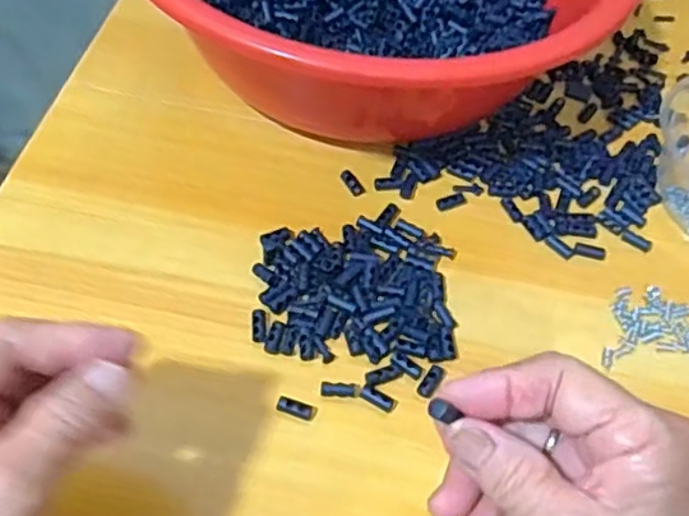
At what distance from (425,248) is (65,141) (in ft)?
0.807

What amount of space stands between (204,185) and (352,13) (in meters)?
0.188

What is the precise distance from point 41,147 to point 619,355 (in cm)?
38.4

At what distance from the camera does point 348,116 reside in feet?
1.562

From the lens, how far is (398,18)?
0.538 meters

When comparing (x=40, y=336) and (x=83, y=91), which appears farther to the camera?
(x=83, y=91)

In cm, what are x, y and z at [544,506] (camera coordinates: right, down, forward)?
(6.9, 8.6, 25.0)

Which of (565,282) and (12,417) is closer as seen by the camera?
(12,417)

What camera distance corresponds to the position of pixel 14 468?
0.783 feet

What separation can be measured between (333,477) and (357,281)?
0.370 ft

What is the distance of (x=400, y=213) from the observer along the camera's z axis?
46.4 cm

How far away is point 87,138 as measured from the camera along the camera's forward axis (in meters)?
0.482

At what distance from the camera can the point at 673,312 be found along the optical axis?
439 millimetres

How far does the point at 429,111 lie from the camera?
0.478 meters

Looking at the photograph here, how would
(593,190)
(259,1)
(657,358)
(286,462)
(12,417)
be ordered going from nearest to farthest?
(12,417)
(286,462)
(657,358)
(593,190)
(259,1)

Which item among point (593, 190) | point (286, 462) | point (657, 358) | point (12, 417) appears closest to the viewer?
point (12, 417)

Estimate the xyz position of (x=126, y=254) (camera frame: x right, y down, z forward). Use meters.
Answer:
(-0.129, -0.002, 0.428)

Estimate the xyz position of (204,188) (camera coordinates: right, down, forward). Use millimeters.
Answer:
(-90, -45, 467)

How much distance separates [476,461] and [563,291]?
0.655 ft

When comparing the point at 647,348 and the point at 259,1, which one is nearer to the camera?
the point at 647,348

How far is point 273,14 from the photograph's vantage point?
1.775ft

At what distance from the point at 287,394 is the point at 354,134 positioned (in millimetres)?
189

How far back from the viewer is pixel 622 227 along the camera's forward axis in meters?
0.475
